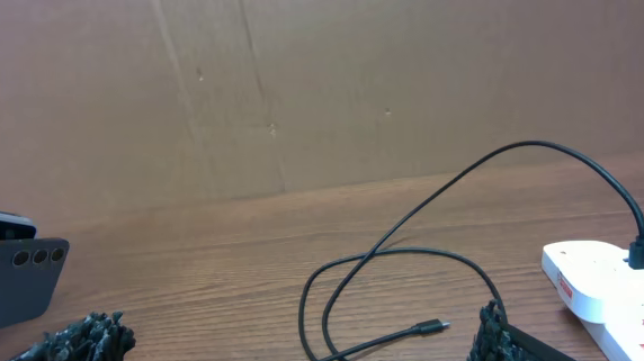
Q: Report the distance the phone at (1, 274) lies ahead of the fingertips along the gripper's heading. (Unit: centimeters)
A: 15.8 cm
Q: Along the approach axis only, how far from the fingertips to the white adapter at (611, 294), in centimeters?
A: 13.0 cm
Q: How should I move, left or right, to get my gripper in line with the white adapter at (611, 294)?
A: right
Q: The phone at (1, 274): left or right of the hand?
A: left
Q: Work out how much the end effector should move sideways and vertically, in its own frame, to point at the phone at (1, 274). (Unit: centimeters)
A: left 23.2 cm, down 9.8 cm
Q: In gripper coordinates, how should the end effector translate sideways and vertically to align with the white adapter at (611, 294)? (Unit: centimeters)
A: right 21.4 cm, down 9.1 cm
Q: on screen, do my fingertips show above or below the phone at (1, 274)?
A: below
